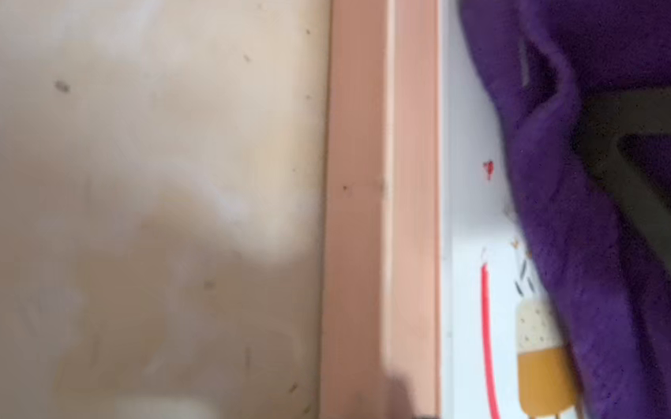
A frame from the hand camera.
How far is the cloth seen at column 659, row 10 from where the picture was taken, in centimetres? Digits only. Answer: 11.6
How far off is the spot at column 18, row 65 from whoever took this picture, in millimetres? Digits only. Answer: 84
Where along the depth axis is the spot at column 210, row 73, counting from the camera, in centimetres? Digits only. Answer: 10.1
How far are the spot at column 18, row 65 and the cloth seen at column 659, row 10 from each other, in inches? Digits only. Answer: 5.2
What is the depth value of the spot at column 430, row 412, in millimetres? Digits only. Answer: 106
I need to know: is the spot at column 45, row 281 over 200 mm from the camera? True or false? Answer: False
